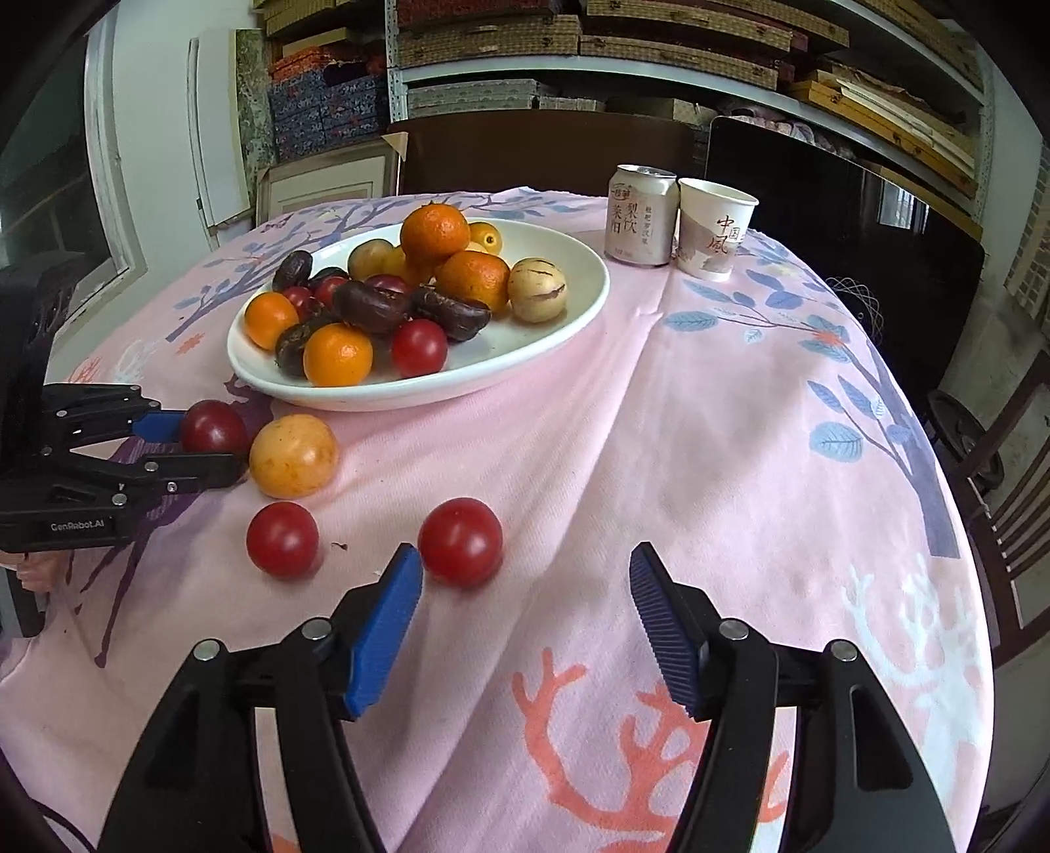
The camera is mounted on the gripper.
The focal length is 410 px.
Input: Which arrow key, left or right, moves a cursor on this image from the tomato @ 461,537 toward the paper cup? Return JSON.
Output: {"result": "right"}
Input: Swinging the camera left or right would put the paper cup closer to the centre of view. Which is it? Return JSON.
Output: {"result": "right"}
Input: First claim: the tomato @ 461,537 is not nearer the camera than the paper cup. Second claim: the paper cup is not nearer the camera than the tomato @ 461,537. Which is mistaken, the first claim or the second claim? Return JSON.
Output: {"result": "the first claim"}
